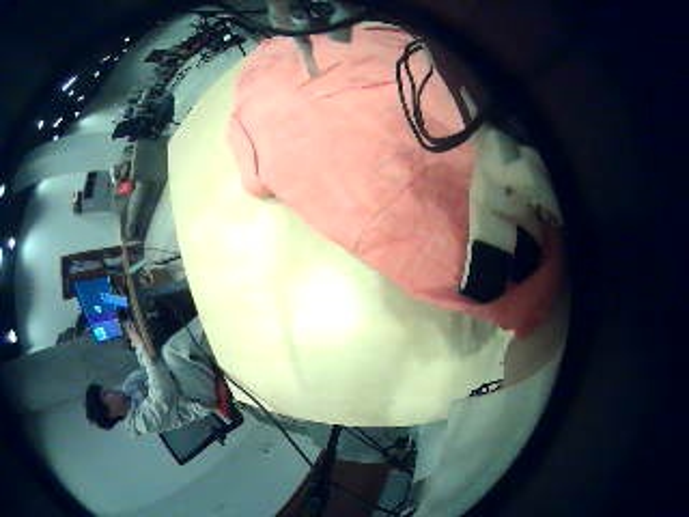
| sensor-to-spot at pixel (158, 399) distance | 60 centimeters. |
| more remote of the spot at pixel (216, 427) and the garment at (377, 151) | The spot at pixel (216, 427). |
